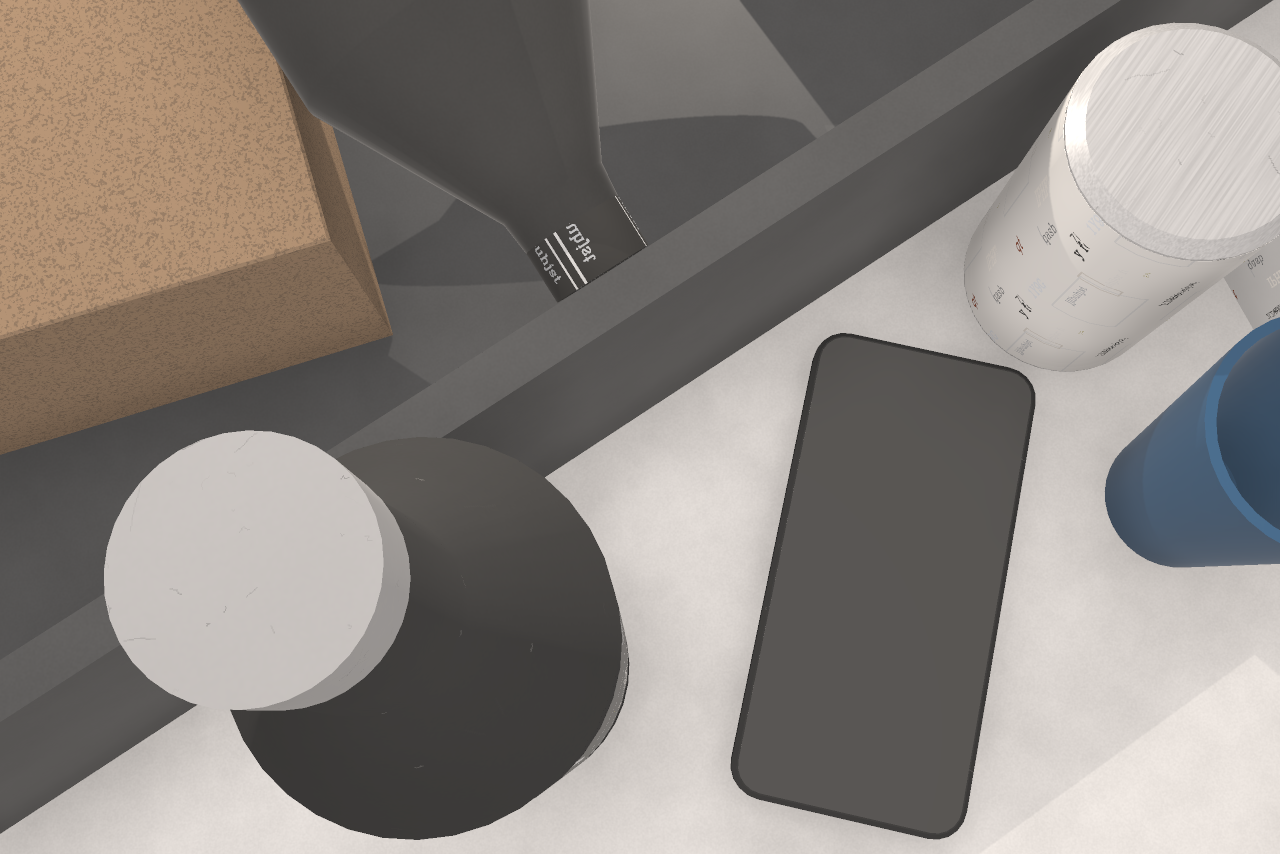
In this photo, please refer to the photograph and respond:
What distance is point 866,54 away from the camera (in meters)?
0.481

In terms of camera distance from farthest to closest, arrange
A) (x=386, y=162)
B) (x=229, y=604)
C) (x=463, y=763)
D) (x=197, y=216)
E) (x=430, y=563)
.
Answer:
(x=386, y=162) → (x=197, y=216) → (x=463, y=763) → (x=430, y=563) → (x=229, y=604)

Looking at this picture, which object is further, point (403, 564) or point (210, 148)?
point (210, 148)

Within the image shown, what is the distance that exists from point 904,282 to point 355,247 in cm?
18.5

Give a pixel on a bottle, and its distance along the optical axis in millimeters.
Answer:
(376, 618), 146 millimeters

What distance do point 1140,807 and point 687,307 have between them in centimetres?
22.1

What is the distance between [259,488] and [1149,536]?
33.9 cm

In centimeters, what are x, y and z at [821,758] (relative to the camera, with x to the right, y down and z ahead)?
(5.7, 10.4, 42.5)

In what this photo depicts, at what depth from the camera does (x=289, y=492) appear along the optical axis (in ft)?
0.481

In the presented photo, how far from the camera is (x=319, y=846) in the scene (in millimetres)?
428

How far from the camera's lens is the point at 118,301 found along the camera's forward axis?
364mm

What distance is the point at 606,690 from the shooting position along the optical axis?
0.254 metres

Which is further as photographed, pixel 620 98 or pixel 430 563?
pixel 620 98

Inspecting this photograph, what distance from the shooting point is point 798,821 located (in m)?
0.429

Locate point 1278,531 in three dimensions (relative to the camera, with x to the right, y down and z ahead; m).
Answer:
(0.161, 0.026, 0.341)

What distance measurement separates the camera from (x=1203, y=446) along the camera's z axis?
348 mm

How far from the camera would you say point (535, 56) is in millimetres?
342

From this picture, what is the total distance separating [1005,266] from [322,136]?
0.219 m
